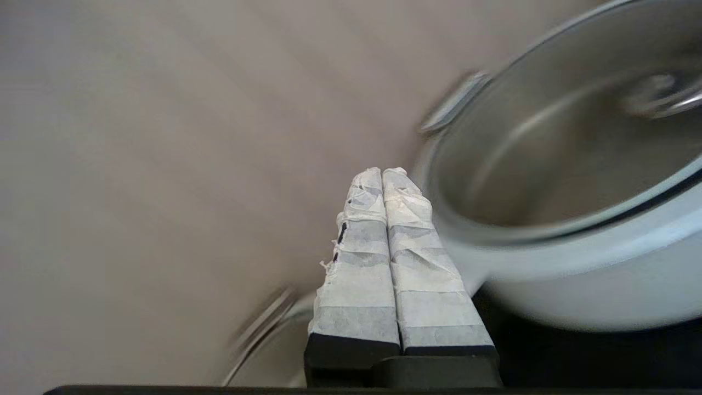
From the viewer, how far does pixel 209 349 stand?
53.1cm

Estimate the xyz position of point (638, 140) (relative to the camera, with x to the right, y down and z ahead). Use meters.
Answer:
(0.323, -0.070, 0.401)

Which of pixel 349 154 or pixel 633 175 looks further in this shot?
pixel 349 154

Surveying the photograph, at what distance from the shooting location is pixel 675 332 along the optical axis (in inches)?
10.63

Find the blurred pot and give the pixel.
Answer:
[576,274]

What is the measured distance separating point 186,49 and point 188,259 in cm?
27.2

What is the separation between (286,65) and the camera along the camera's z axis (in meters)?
0.456

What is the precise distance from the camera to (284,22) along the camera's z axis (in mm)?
437

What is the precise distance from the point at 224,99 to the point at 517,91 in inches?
14.91

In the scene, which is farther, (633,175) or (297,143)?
(297,143)

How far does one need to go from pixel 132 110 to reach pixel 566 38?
52.5 cm

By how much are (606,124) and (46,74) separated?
0.643 meters

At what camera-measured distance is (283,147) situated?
49.3 cm

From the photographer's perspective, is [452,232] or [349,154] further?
[349,154]

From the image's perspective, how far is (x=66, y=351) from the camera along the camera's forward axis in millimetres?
464

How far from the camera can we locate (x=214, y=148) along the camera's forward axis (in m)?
0.465

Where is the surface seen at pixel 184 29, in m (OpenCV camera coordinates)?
(-0.194, -0.200, 0.412)

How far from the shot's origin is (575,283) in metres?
0.281
